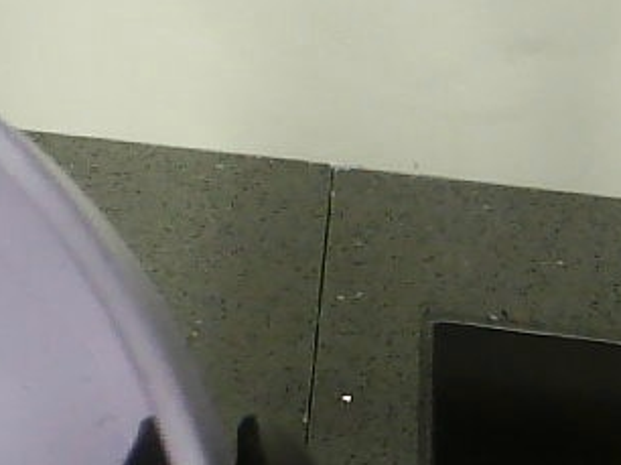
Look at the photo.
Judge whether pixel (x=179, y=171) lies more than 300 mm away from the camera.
Yes.
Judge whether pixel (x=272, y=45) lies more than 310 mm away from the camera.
Yes.
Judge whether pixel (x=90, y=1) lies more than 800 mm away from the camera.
No.
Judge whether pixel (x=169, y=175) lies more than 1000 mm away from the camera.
No.
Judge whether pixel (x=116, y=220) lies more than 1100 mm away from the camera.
No.
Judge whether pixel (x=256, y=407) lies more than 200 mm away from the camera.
Yes.
